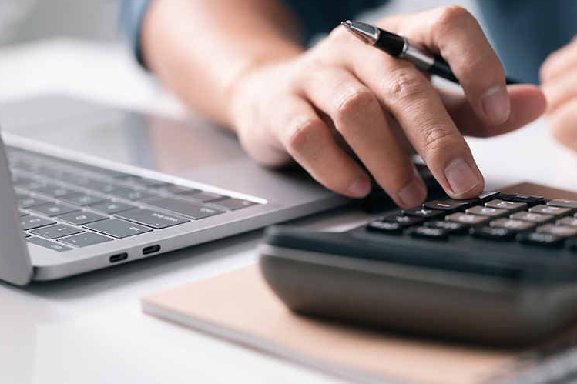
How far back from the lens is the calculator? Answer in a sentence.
Its depth is about 43.2 cm.
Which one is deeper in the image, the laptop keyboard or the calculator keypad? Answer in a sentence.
That's the laptop keyboard.
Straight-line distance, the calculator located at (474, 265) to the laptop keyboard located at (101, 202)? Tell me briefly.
Best guess: 23.6 cm.
